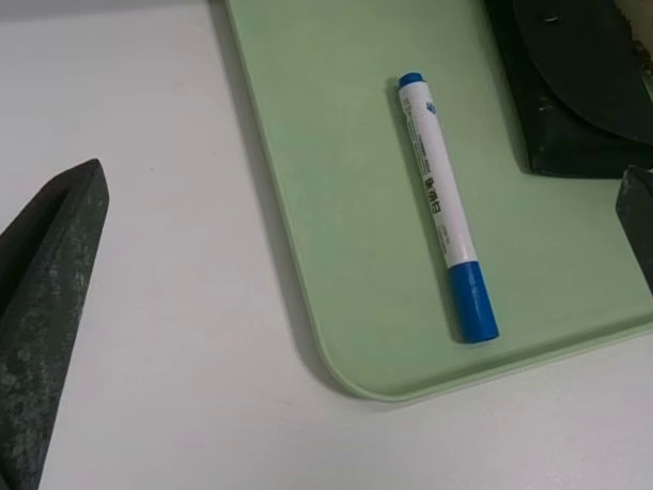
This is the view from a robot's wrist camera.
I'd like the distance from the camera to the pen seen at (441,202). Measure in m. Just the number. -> 0.347
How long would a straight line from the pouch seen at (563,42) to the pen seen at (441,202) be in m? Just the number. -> 0.119
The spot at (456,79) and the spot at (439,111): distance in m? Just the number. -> 0.026
